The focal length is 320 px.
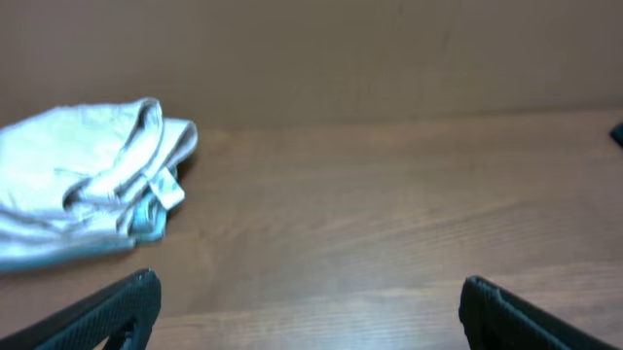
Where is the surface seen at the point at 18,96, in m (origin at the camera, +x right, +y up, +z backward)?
(-0.488, 0.133, -0.521)

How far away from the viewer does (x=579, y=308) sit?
0.394 m

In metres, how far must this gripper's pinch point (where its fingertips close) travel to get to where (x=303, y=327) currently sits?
0.305

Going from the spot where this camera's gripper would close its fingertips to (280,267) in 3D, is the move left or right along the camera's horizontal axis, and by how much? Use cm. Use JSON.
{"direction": "left", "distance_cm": 4.1}

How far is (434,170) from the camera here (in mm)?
572

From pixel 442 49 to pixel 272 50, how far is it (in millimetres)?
311

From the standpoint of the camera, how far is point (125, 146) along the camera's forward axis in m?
0.444

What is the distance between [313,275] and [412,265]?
0.135 metres

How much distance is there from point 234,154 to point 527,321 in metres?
0.553

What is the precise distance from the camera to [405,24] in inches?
20.91

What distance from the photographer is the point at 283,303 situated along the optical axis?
0.384 m

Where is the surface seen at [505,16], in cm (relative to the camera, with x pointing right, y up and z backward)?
(33.9, 28.2, -55.0)

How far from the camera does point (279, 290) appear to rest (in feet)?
1.301

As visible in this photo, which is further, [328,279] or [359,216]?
[359,216]

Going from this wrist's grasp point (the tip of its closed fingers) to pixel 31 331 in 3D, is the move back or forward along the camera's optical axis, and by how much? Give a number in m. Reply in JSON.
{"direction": "back", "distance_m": 0.036}

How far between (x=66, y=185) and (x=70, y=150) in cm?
9.1

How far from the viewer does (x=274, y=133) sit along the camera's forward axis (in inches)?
24.85

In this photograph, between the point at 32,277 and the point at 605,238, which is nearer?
the point at 32,277

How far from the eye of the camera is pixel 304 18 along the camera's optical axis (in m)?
0.498

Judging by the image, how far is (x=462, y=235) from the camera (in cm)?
46.9

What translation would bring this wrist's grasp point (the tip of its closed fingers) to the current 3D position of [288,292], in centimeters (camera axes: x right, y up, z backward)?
(-2.9, -11.2, -30.1)

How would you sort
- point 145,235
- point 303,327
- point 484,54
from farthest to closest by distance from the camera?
point 484,54 → point 145,235 → point 303,327

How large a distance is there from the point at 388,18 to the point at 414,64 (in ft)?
0.357

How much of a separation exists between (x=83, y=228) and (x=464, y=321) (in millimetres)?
408

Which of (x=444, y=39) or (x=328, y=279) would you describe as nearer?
(x=328, y=279)

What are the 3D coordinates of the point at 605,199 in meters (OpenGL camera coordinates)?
(0.500, -0.040, -0.533)

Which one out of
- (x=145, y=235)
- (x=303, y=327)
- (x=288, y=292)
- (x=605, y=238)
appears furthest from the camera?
(x=605, y=238)
